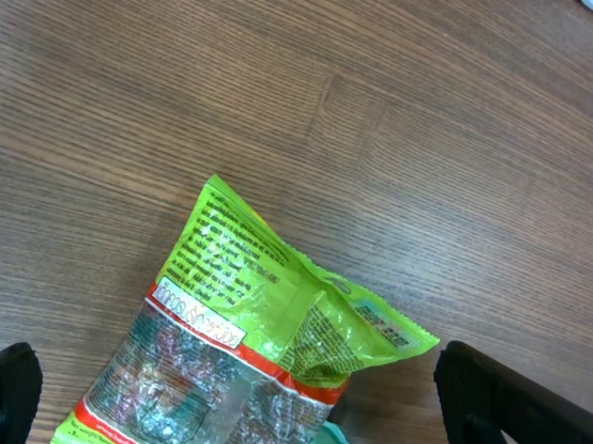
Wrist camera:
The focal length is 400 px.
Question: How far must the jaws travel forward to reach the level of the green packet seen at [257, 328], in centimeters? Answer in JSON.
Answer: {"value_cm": 7.8}

